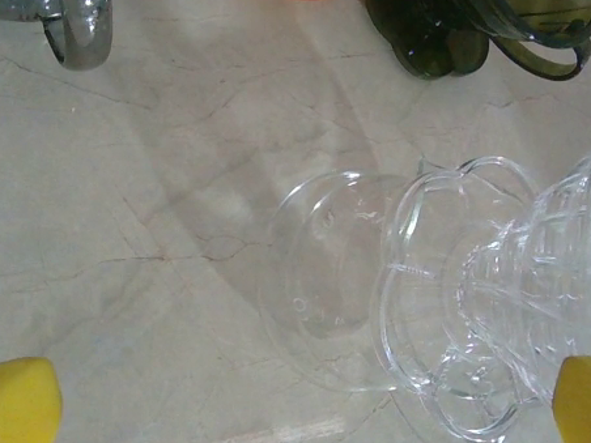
At what distance from the camera does the surface at x=148, y=326 appear, in millimetres?
224 millimeters, roughly.

Is the camera closer to the surface at x=477, y=226 than to the surface at x=11, y=187? True or false?
False.

Is the surface at x=59, y=408 nearer to the point the photo was taken from than the surface at x=128, y=17? True or false?
True.

How much extra distance from the camera does the surface at x=284, y=391 have compared with the surface at x=66, y=32, in millimetres?
That's about 98 millimeters.

Q: distance between the surface at x=148, y=326 and the surface at x=284, y=391, in millimetres?
About 74 millimeters.

